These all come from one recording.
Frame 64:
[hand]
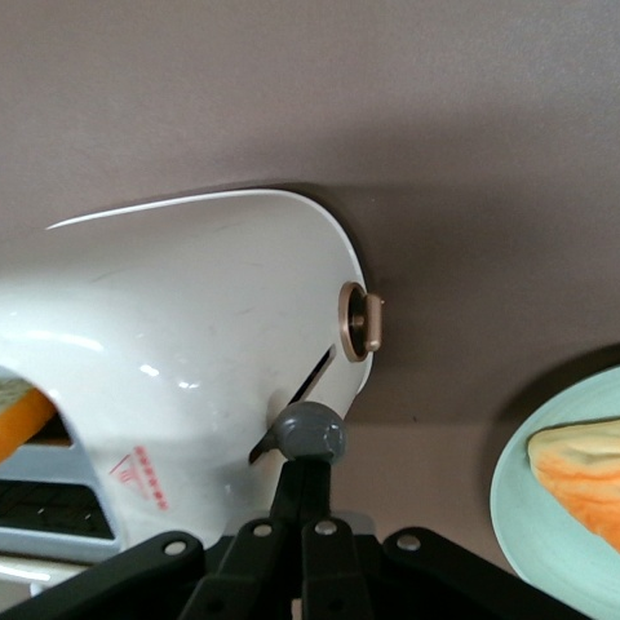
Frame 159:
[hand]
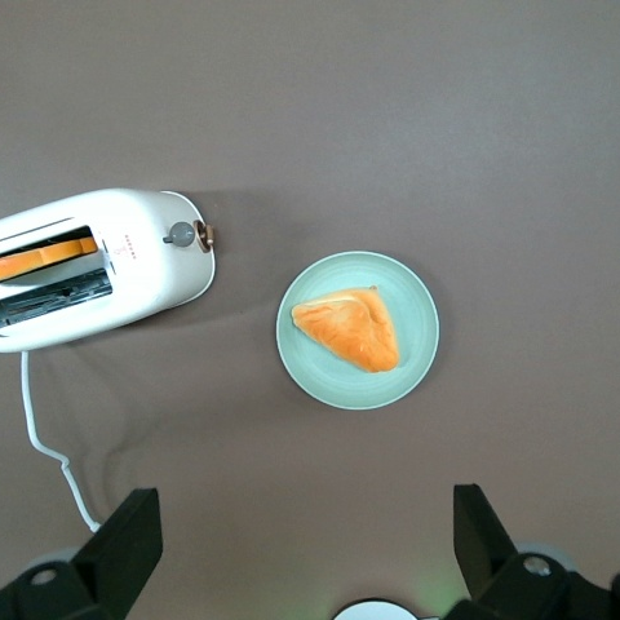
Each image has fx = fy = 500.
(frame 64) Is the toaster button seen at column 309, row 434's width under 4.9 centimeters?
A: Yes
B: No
A

